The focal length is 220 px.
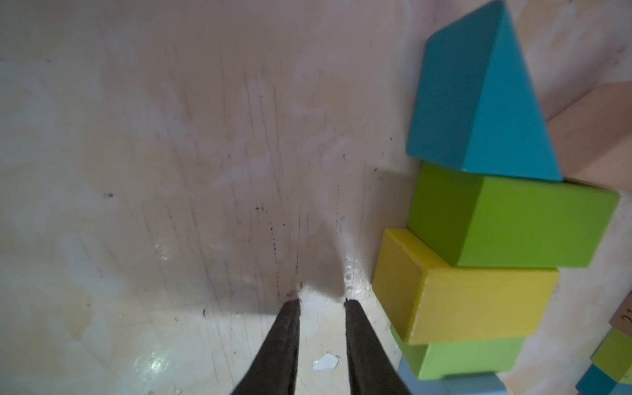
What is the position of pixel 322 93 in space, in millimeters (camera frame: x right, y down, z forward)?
(1, -32, 78)

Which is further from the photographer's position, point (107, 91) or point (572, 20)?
point (572, 20)

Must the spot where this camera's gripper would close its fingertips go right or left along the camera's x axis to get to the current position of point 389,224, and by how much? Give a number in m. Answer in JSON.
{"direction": "right", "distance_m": 0.031}

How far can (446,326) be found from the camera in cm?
7.9

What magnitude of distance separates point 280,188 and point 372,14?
6.5 cm

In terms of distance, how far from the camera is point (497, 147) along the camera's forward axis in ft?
0.207

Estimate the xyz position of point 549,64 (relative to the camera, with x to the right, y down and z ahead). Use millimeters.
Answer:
(97, -49, 92)

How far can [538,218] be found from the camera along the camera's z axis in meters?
0.073

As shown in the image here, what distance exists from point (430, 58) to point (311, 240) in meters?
0.078

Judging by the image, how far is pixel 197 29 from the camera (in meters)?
0.067

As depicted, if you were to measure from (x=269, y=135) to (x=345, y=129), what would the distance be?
28mm

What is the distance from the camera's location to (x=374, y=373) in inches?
2.35

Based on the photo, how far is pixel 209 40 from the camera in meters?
0.068

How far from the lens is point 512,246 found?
0.074m

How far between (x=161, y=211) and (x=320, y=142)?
0.062 m

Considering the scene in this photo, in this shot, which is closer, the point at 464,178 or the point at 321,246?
the point at 464,178

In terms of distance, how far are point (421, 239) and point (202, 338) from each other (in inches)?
3.97

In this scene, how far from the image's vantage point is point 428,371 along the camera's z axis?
9.2 centimetres

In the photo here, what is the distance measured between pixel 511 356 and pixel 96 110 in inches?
7.21

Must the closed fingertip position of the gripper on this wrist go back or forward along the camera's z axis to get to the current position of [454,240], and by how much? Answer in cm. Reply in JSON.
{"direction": "back", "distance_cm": 2.2}

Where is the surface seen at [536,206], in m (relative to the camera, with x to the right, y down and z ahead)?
(0.071, 0.005, 0.072)

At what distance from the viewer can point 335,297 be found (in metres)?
0.103

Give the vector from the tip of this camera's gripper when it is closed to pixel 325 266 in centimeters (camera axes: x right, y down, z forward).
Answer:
(0.3, -1.9, 0.2)

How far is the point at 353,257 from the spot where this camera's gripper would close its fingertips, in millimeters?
27
